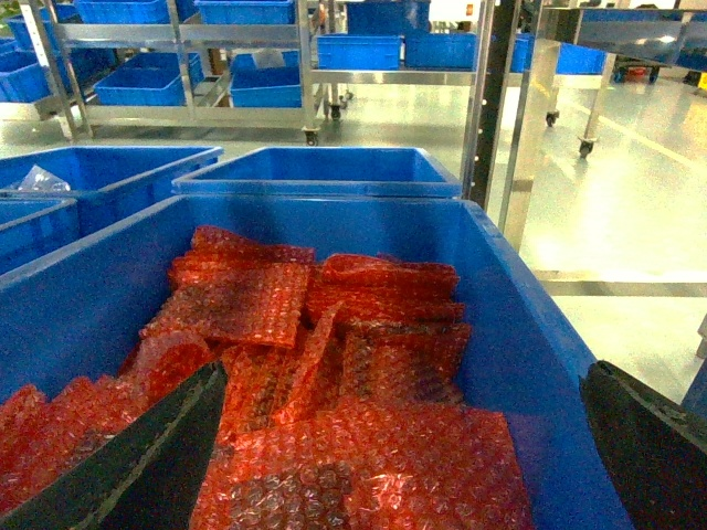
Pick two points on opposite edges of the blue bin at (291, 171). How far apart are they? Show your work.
True size ≈ 34.9 cm
Edge pixels: (199, 170), (449, 173)
Size in pixels = √((449 - 199)² + (173 - 170)²) = 250 px
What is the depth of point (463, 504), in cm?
21.4
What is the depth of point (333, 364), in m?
0.355
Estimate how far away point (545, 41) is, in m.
0.625
